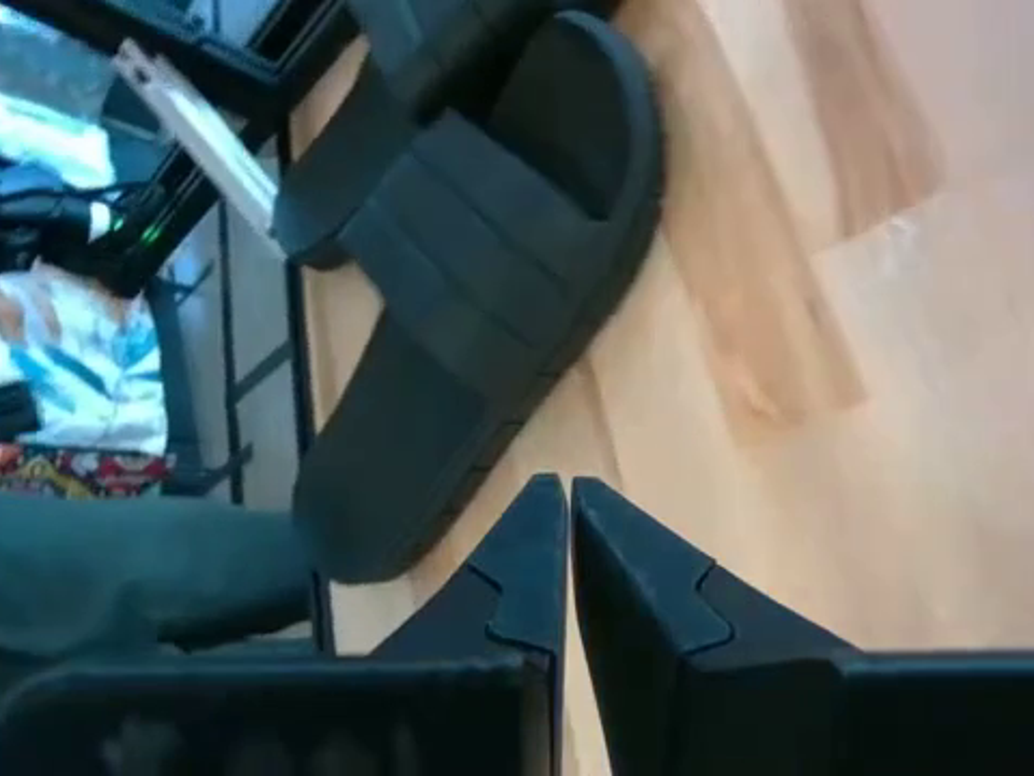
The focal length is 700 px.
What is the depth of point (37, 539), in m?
0.684
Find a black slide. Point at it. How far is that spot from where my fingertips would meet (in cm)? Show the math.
Where the fingertips would meet: at (585, 510), depth ~ 10.9 cm
Black slide: at (498, 236), depth ~ 25.2 cm
Forward = object depth - fingertip depth = 25.2 - 10.9 = 14.3 cm
Right of the fingertips ~ -1.7 cm
Down from the fingertips ~ -7.4 cm
Straight-line distance = sqrt(forward**2 + right**2 + down**2) = sqrt(14.3**2 + (-1.7)**2 + (-7.4)**2) = 16.2 cm
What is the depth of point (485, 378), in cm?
26.6
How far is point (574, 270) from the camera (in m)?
0.249
